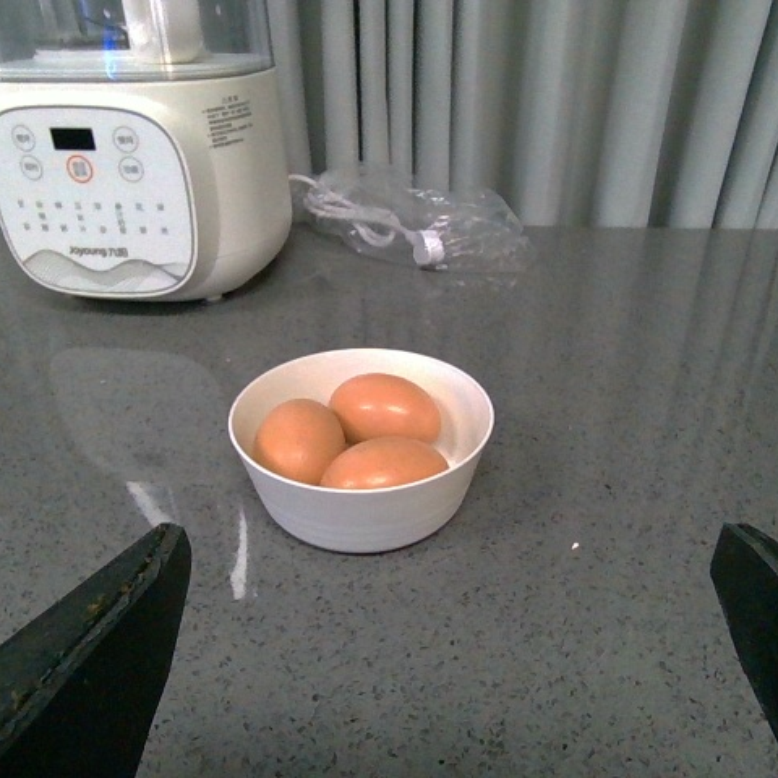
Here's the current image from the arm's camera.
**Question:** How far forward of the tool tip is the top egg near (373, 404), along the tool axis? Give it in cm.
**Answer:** 19.1 cm

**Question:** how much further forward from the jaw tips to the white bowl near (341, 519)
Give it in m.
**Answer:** 0.121 m

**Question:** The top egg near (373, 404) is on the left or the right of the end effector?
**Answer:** left

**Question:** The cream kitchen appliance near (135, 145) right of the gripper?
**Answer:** no

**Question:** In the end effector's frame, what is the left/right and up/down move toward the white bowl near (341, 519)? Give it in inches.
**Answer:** 1.0 in to the left and 3.9 in down

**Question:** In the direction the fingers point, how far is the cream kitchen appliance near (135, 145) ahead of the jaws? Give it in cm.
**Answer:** 37.2 cm

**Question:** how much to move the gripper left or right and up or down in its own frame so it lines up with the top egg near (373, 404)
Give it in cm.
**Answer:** 1.5 cm to the left and 8.8 cm down

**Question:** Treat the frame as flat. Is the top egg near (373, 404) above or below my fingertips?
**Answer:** above

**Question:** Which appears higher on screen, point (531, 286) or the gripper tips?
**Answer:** point (531, 286)

